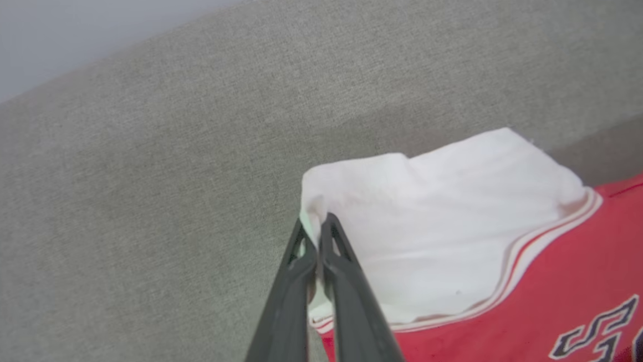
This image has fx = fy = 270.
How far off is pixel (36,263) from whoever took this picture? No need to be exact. It's 0.18 m away.
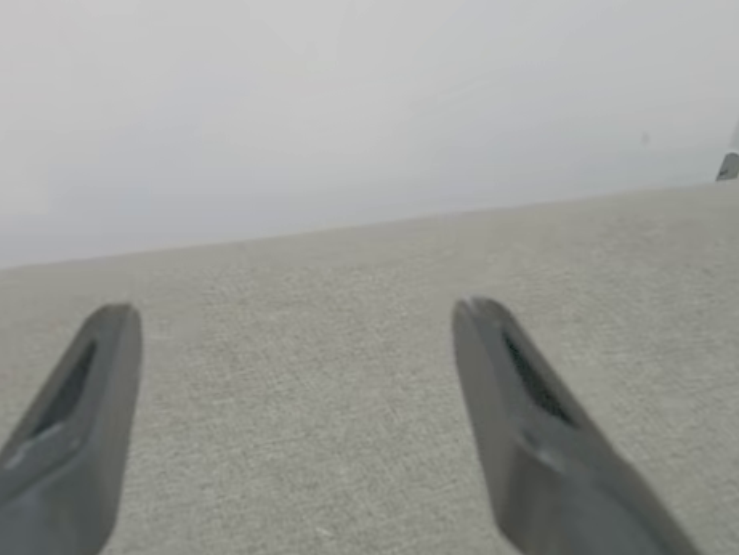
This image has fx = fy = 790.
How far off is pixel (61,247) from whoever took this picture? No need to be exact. It's 0.54 m away.
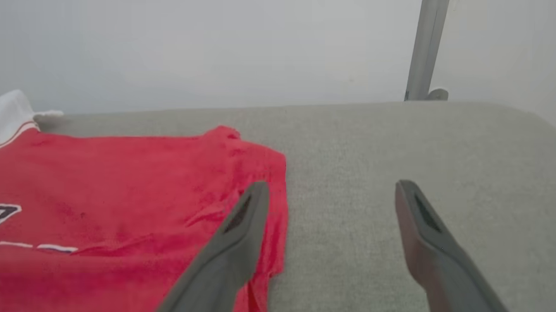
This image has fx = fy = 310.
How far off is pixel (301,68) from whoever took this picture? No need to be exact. It's 0.55 m away.
